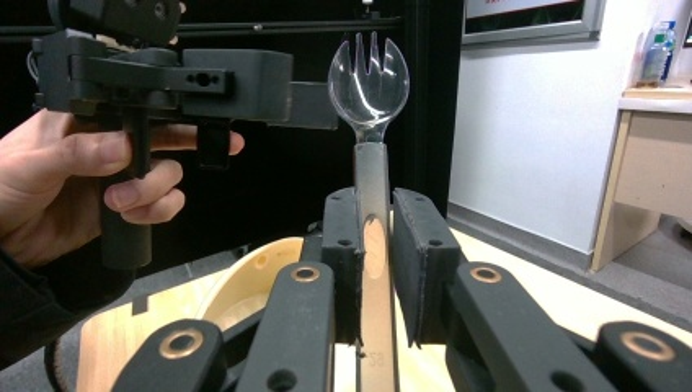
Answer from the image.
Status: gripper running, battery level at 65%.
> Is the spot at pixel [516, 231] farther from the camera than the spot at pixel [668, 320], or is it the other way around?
The spot at pixel [516, 231].
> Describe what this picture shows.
Black gripper jaws hold an upright utensil with a clear, pronged head above a light wooden surface, while a person's hand at the left grips a black handheld device.
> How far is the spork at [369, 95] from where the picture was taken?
0.11 m.
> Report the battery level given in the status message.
The battery level is 65%.
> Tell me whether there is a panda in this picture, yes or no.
No, there isn't.
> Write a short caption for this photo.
Gripper holding a clear-headed spork
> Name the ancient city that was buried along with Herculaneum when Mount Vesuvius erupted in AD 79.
The city was Pompeii.
